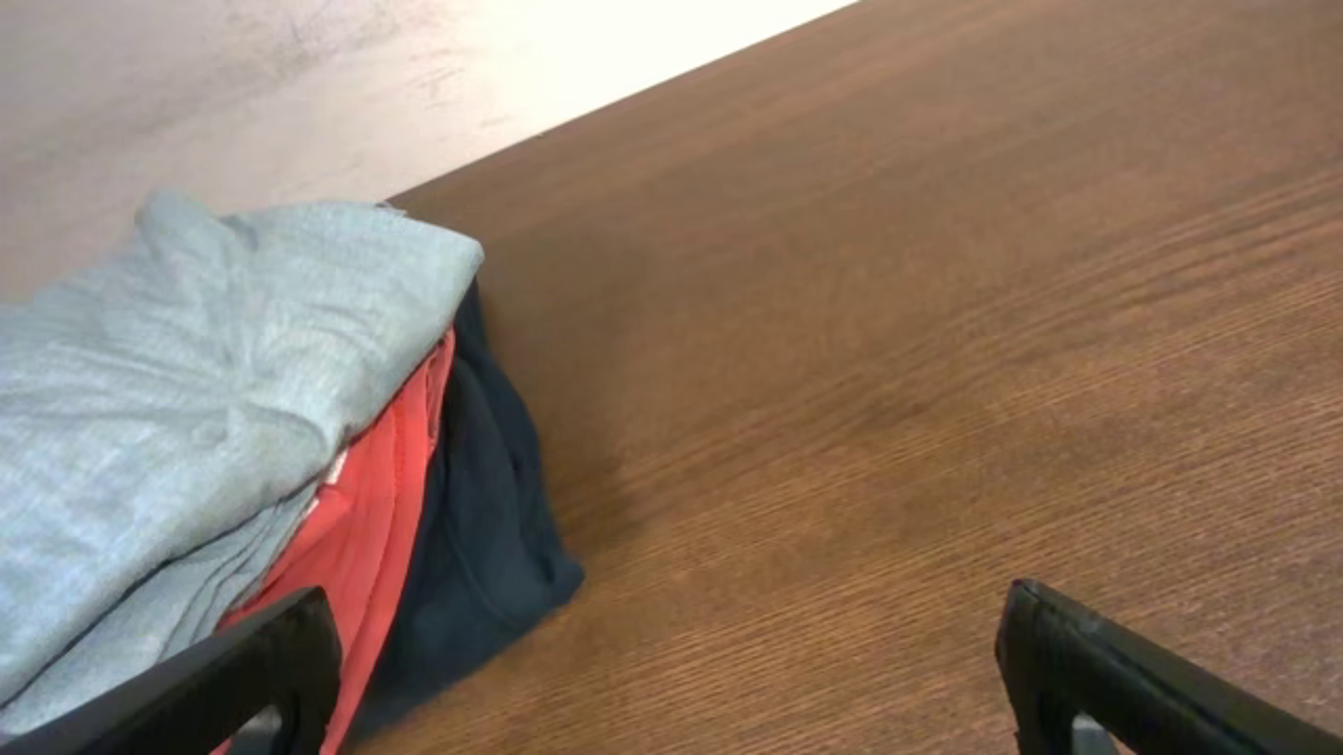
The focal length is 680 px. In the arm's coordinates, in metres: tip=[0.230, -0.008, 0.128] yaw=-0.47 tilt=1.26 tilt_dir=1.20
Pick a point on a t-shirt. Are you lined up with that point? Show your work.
T-shirt: pixel (192, 399)
Going straight down, the gripper lands: below the image
Offset right in the image ≈ -0.171 m
Offset up in the image ≈ 0.106 m
Image right, in the arm's axes = (cos(yaw), sin(yaw)) = (cos(-0.47), sin(-0.47)) = (0.892, -0.453)
Image up, in the arm's axes = (-sin(yaw), cos(yaw)) = (0.453, 0.892)
Move = offset right × image right + offset up × image up = -0.171 × (0.892, -0.453) + 0.106 × (0.453, 0.892) = (-0.105, 0.172) m
New position = tip + move = (0.230, -0.008) + (-0.105, 0.172) = (0.125, 0.164) m
Length of the move = √((-0.105)² + 0.172²) = 0.202 m
Lined up (within 0.02 m)? 0.202 ≥ 0.02, so no
